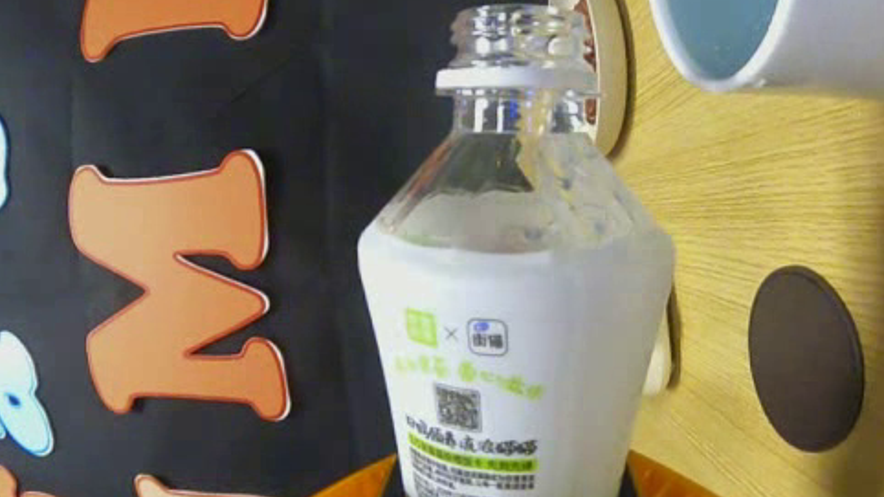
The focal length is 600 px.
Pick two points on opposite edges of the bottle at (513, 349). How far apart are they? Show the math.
Physical span ≈ 5.2 cm
Edges: (384, 369), (667, 326)
Apparent span = √((667 − 384)² + (369 − 326)²) = 286 px
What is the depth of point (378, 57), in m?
0.688
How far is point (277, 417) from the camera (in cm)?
65.5
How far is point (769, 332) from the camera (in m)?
0.292
